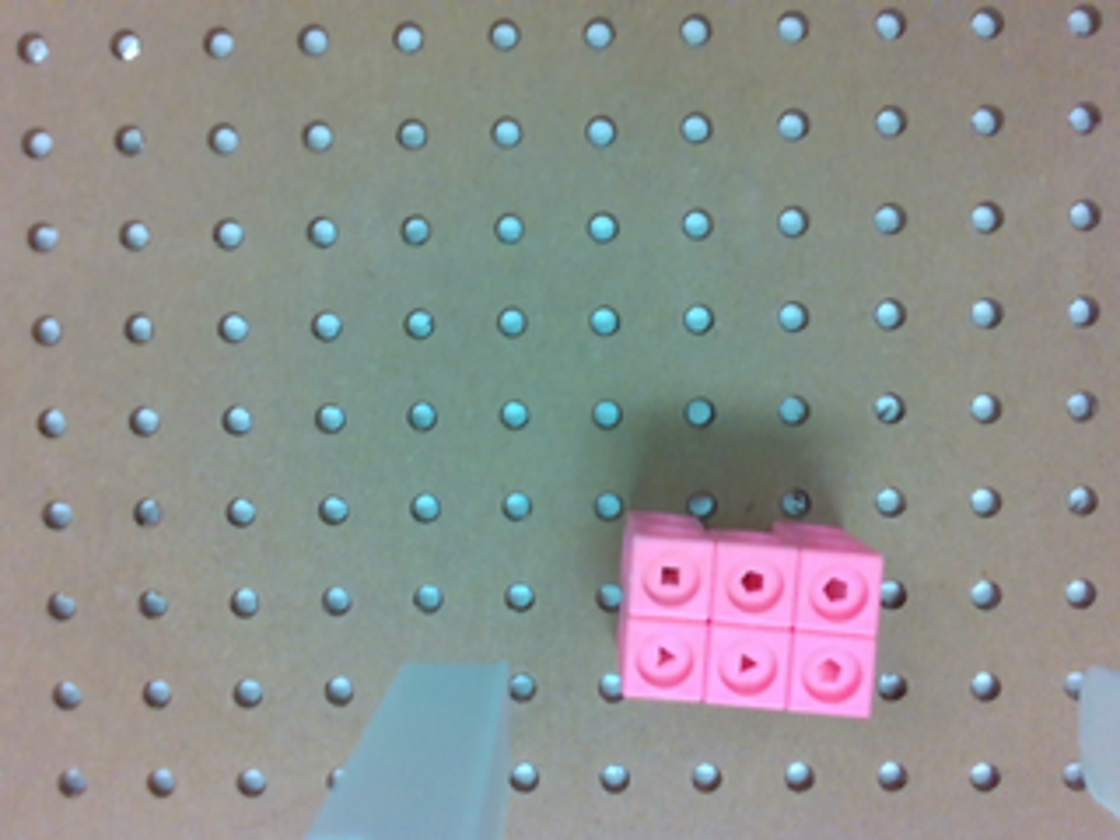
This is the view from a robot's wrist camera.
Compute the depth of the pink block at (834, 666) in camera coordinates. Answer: 25.9 cm.
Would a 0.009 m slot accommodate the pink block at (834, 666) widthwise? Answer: No.
